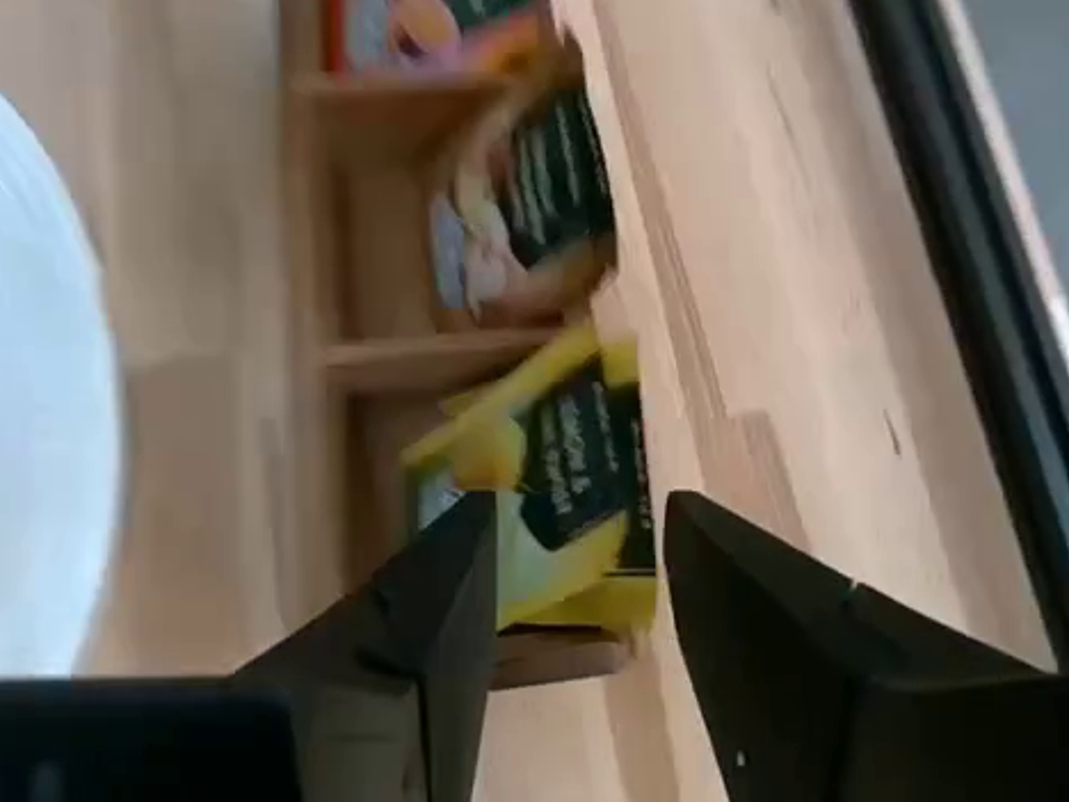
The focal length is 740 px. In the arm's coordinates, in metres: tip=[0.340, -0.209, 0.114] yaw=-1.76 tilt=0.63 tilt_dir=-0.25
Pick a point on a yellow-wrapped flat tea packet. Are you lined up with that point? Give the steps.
Yellow-wrapped flat tea packet: pixel (565, 474)
Going straight down, the gripper lands at: (561, 544)
Offset right in the picture ≈ 0.001 m
Offset up in the picture ≈ 0.015 m
Picture right, in the arm's axes = (cos(yaw), sin(yaw)) = (cos(-1.76), sin(-1.76)) = (-0.188, -0.982)
Picture up, in the arm's axes = (-sin(yaw), cos(yaw)) = (0.982, -0.188)
Move = offset right * picture right + offset up * picture up = 0.001 * (-0.188, -0.982) + 0.015 * (0.982, -0.188) = (0.015, -0.004) m
Target = tip + move = (0.340, -0.209) + (0.015, -0.004) = (0.355, -0.213) m
Length of the move = sqrt(0.015^2 + (-0.004)^2) = 0.016 m
Lined up (within 0.02 m)? 0.016 < 0.02, so yes
